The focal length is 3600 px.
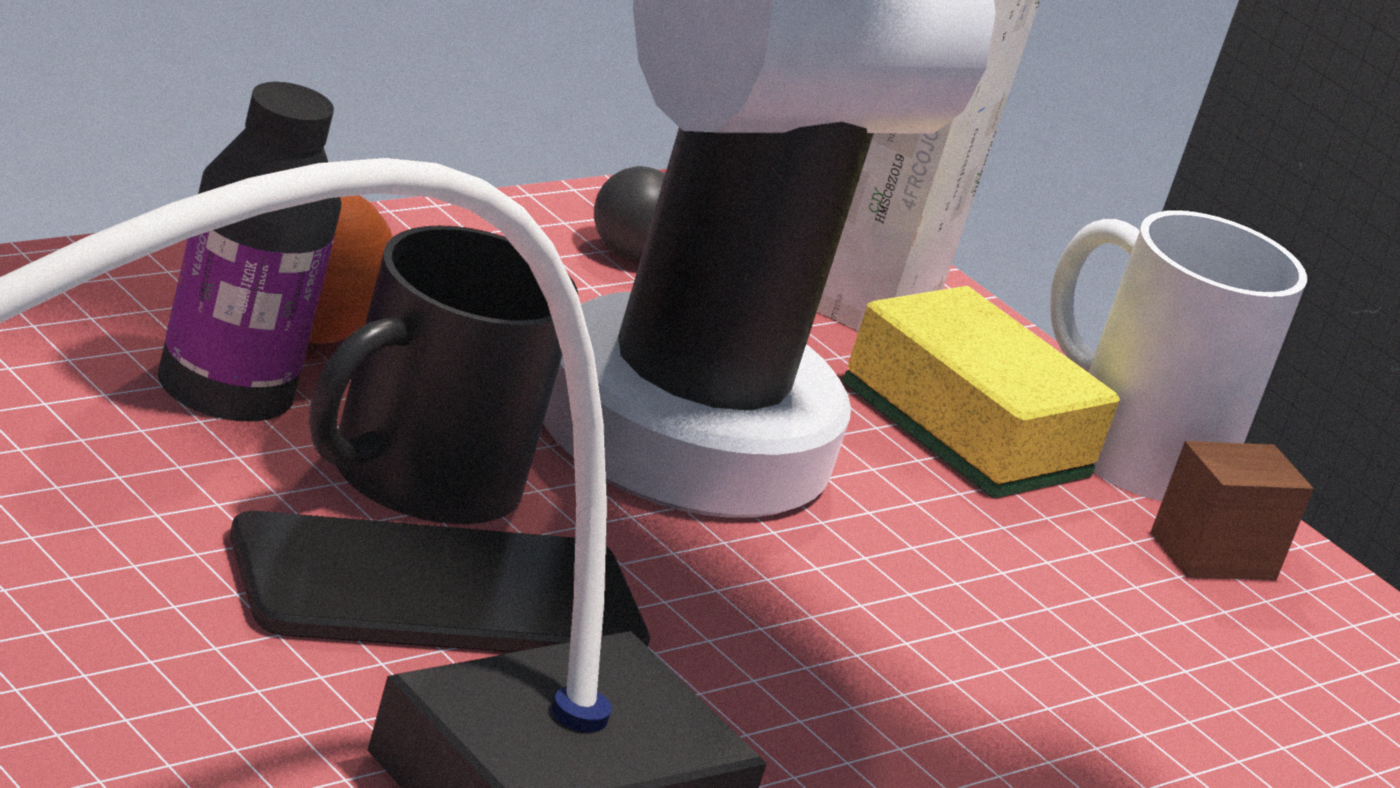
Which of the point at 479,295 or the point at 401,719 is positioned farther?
the point at 479,295

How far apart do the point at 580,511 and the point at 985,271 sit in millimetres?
2729

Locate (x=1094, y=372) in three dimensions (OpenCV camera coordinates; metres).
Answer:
(0.162, -0.009, 1.482)

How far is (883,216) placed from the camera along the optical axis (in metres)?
1.514

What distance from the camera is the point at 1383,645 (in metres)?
1.417

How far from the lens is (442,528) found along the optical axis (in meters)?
1.287

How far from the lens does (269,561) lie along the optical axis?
1.237 m

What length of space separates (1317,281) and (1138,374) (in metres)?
0.428

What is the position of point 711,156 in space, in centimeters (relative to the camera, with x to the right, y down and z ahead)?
(0.4, -8.7, 132.6)

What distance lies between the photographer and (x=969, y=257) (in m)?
3.881

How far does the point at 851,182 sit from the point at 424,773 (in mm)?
317

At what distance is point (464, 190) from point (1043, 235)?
9.811 feet

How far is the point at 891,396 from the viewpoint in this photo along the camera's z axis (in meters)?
1.470

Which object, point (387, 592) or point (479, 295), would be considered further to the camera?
point (479, 295)

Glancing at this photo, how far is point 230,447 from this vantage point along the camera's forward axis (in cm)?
131.3

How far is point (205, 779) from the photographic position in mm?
1131

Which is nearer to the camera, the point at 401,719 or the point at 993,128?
the point at 401,719
